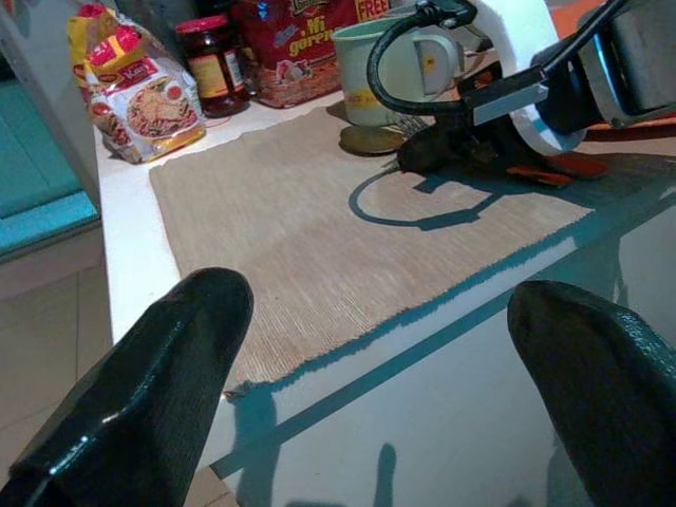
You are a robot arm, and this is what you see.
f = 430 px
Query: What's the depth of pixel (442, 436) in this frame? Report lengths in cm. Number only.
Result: 31.0
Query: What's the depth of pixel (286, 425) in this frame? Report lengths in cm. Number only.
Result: 21.3
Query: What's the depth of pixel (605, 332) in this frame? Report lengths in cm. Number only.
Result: 7.1
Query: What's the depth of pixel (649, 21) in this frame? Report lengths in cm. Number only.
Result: 17.0
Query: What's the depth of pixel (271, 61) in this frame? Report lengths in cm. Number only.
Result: 47.1
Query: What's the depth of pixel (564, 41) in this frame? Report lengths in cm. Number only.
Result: 19.5
